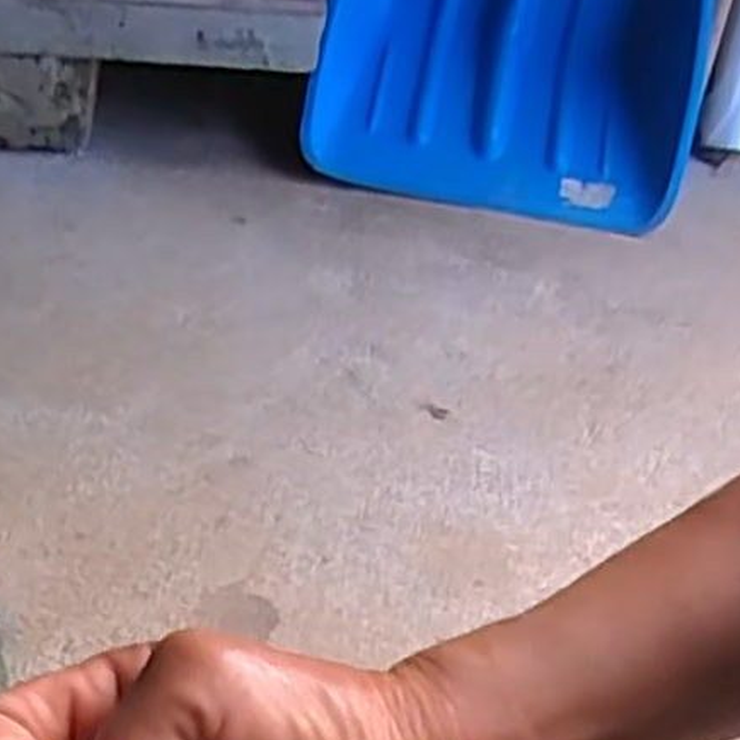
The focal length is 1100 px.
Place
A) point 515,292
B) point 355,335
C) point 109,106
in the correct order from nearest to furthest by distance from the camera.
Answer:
1. point 355,335
2. point 515,292
3. point 109,106

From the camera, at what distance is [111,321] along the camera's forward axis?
0.920m

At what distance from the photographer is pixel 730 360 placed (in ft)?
3.370

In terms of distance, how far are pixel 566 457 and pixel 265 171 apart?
1.721 ft

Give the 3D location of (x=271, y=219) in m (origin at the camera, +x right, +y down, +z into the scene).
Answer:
(-0.100, -0.149, 1.121)

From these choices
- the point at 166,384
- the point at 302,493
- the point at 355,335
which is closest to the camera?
the point at 302,493

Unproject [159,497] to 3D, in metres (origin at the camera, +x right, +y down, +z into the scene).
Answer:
(-0.145, 0.087, 0.742)

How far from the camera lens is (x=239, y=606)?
65.8 centimetres

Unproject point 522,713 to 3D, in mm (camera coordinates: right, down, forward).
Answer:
(39, 89, 283)

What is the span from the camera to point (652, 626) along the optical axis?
11.78 inches

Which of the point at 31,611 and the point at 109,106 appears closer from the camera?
the point at 31,611

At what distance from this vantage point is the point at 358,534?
2.416 ft

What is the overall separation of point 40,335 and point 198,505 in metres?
0.244

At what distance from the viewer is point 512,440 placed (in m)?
0.854

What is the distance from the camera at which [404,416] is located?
859mm

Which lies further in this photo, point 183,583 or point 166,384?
point 166,384

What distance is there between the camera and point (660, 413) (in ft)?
3.063

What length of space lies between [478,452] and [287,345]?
7.57 inches

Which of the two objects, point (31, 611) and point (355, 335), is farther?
point (355, 335)

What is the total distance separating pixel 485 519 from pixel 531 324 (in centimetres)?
30.0

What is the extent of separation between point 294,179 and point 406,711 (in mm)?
971

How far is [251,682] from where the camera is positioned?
257 mm

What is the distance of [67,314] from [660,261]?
60.6 centimetres
